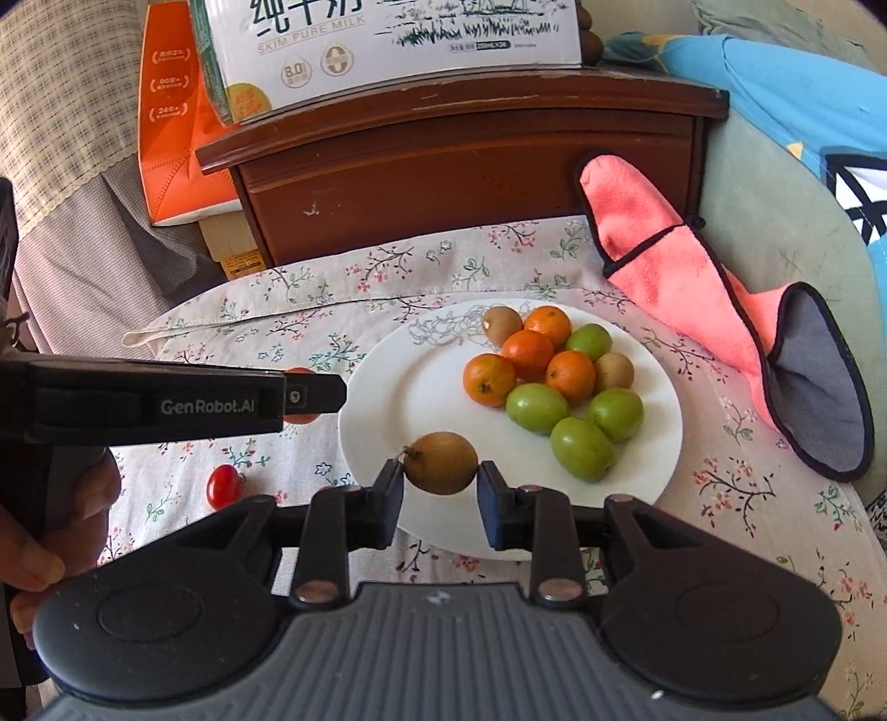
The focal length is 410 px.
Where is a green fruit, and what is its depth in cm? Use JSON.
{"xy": [534, 406], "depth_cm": 21.8}
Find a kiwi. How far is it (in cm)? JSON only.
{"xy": [614, 369], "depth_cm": 22.7}
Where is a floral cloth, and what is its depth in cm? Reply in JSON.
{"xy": [740, 484], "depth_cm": 18.2}
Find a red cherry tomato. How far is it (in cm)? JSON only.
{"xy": [223, 486], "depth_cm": 21.8}
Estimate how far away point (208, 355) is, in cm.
34.6
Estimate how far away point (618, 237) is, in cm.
32.2
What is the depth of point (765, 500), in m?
0.172
